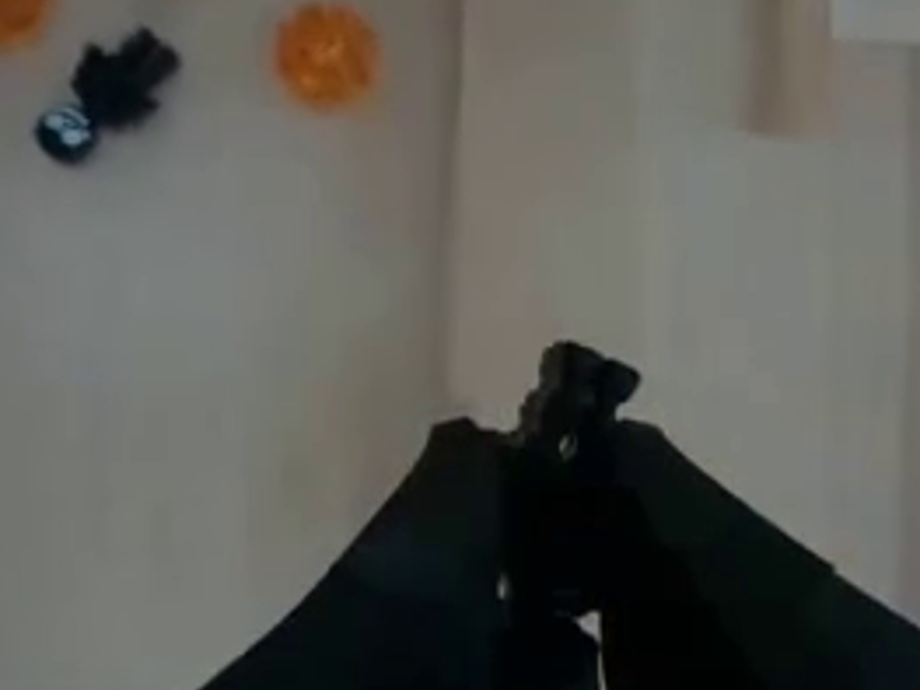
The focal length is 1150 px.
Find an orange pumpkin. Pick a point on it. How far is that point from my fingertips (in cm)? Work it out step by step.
Where the fingertips would meet: at (528, 479), depth ≈ 10.9 cm
Orange pumpkin: at (330, 47), depth ≈ 25.1 cm
Forward = object depth - fingertip depth = 25.1 - 10.9 = 14.2 cm
Right of the fingertips ≈ -3.0 cm
Down from the fingertips ≈ -7.1 cm
Total distance = sqrt(forward^2 + right^2 + down^2) = sqrt(14.2^2 + (-3.0)^2 + (-7.1)^2) = 16.2 cm
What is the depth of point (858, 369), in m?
0.28
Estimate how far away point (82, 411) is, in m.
0.25
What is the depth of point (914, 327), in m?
0.28
